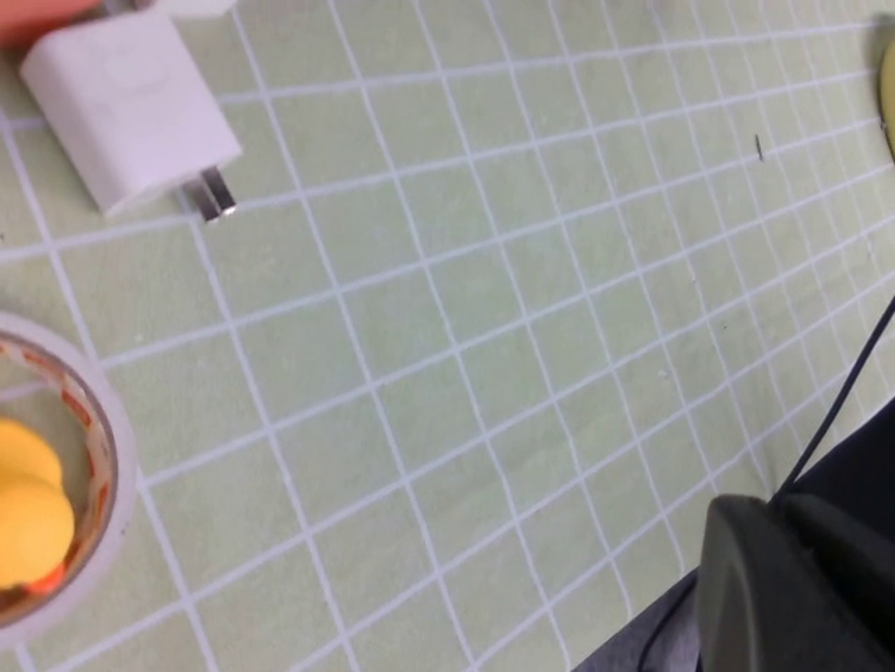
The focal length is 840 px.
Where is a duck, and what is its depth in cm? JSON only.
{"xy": [35, 507], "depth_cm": 21.2}
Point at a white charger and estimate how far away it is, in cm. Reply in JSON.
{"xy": [122, 94], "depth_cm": 26.0}
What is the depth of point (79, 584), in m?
0.234
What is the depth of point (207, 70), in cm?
31.2
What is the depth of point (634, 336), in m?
0.438
